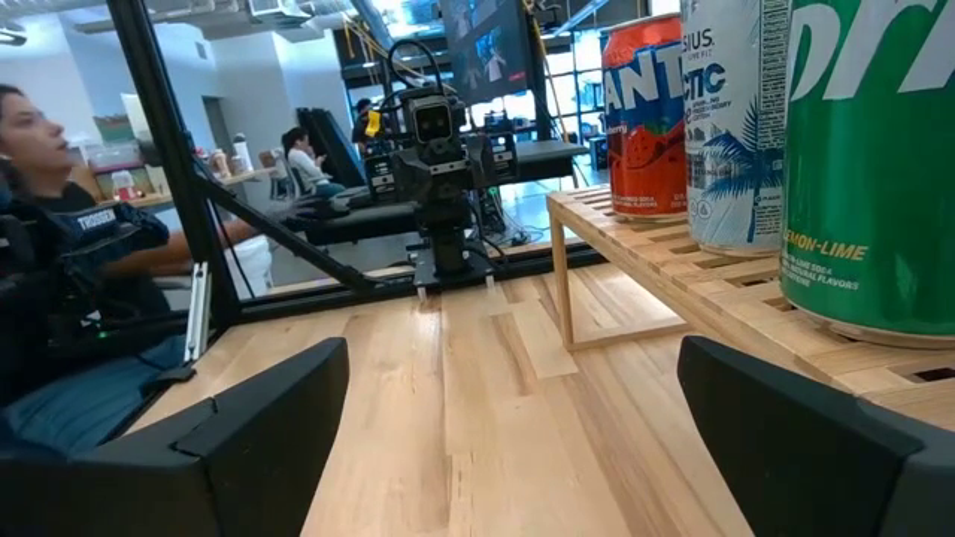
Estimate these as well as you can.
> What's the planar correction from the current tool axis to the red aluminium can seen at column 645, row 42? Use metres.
It's 0.089m right and 0.082m up in the gripper's frame.
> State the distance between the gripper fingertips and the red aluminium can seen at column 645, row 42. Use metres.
I estimate 0.245m.
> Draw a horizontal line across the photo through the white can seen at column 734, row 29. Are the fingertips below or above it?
The fingertips appear below the white can seen at column 734, row 29 in the photo.
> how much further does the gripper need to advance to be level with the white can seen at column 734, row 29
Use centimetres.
12.8cm or so.
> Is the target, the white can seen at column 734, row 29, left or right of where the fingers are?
Confirmed: right.
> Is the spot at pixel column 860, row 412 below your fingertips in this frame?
Yes.
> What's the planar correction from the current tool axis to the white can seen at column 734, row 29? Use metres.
Aligning the claw with the white can seen at column 734, row 29 in the gripper's own frame takes 0.099m right and 0.080m up.
